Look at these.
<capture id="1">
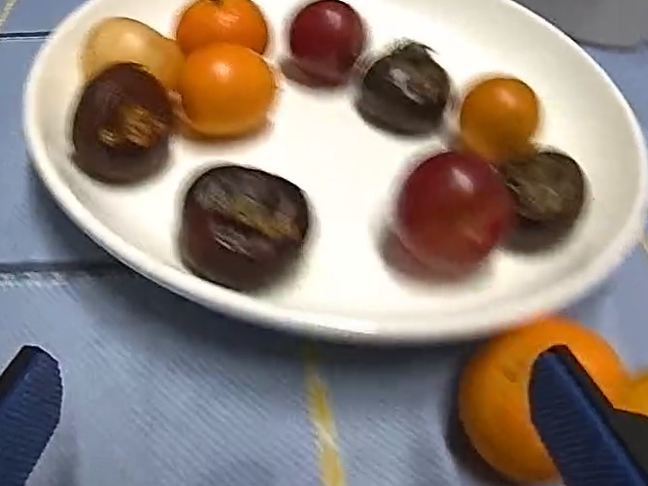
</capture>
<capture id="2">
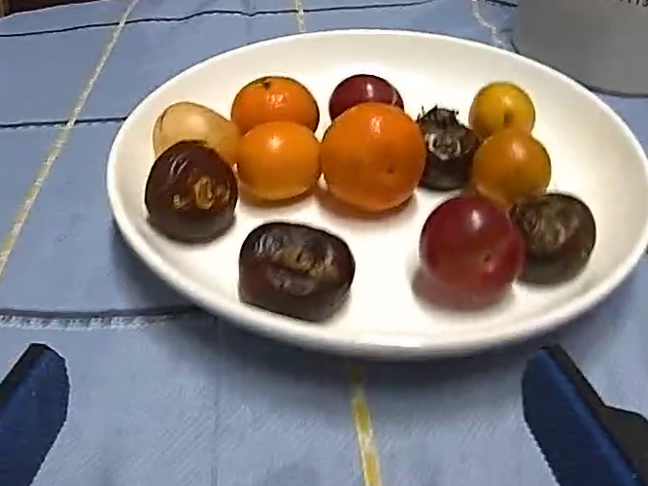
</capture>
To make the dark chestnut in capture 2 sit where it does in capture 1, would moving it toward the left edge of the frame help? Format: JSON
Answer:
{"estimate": "no"}
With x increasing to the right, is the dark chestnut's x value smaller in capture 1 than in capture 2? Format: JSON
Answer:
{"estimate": "no"}
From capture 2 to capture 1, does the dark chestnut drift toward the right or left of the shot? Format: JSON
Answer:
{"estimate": "right"}
